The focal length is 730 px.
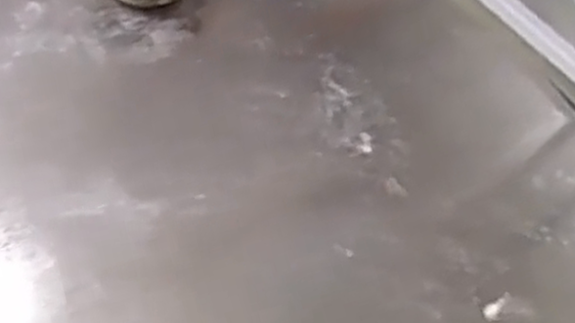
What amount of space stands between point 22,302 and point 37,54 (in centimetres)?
30.6

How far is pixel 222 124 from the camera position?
0.812 meters

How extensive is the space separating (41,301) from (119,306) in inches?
2.98

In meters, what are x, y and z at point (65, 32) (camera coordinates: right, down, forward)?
(-0.258, -0.150, 0.844)

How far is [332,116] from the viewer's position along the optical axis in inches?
33.19

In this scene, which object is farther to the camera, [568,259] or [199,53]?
[199,53]

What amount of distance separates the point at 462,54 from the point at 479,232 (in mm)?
261

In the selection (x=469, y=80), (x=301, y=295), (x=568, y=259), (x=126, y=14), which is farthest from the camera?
(x=469, y=80)

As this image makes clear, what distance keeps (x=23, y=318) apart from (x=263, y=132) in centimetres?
32.7

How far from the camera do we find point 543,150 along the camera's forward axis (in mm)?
1040

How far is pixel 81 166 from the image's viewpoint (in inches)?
29.27

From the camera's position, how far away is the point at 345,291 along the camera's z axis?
0.728 m

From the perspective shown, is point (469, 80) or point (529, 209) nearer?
point (529, 209)

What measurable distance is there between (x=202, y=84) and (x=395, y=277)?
30.2cm

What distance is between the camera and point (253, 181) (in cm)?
77.8

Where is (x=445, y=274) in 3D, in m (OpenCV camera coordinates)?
(0.152, 0.114, 0.759)

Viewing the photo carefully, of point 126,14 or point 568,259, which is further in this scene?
point 126,14

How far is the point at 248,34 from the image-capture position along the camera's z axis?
2.958 feet

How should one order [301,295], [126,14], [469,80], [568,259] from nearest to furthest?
[301,295], [568,259], [126,14], [469,80]

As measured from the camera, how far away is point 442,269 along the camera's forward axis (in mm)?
761

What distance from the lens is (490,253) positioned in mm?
783

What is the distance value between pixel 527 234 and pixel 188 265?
346mm

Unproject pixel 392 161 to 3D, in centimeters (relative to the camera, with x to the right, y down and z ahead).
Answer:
(10.8, 0.2, 82.7)
